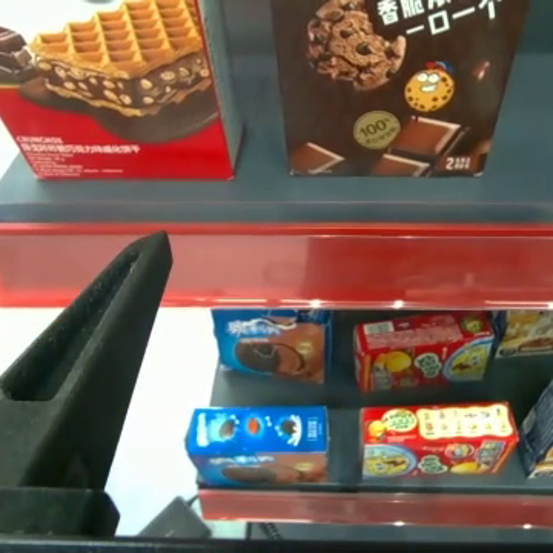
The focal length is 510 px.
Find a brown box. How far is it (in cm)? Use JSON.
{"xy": [392, 63], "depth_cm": 19.4}
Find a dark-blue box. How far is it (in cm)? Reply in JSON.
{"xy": [255, 446], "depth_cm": 47.0}
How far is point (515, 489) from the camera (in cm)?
49.9
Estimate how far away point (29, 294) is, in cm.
24.3
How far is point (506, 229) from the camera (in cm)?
22.2
